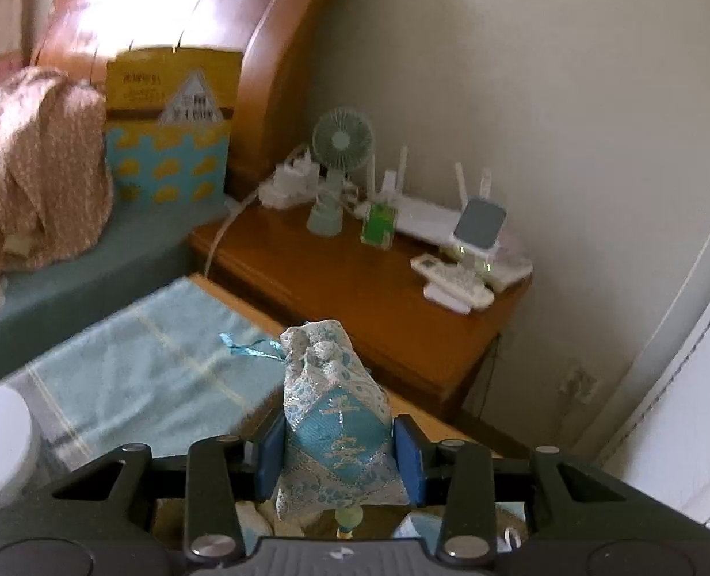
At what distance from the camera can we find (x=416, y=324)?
1.845 ft

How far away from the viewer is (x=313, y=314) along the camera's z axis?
54.6cm

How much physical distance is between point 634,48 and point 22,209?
1065mm

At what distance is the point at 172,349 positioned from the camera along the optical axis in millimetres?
369

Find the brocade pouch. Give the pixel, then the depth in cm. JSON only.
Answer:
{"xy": [335, 423], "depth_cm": 11.5}

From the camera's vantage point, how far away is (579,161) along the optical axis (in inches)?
25.92

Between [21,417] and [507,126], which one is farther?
[507,126]

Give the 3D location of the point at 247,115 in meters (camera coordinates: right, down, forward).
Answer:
(-0.200, -0.330, 0.749)

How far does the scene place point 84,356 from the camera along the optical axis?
338 mm

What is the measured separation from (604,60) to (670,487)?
65.9 centimetres

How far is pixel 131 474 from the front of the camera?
0.223 feet

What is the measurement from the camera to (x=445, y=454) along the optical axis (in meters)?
0.092

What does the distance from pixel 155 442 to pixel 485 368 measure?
0.779m

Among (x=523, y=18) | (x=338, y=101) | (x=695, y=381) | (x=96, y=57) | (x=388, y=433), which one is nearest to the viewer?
(x=388, y=433)

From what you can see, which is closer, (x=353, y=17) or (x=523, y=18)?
(x=523, y=18)

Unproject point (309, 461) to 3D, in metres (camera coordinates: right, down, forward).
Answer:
(-0.013, 0.048, 0.112)

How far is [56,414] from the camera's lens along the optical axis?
0.920ft

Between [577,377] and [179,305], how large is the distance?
0.767m
